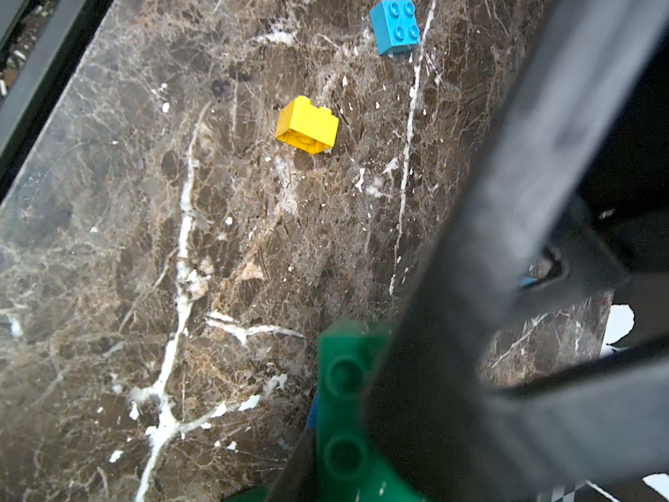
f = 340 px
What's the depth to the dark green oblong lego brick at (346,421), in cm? 7.8 cm
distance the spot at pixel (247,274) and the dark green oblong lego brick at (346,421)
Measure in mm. 182 mm
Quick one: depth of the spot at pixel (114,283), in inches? 8.5 in
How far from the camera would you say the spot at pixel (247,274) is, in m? 0.248 m
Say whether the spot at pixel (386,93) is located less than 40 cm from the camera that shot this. yes
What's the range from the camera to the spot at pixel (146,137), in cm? 21.6 cm
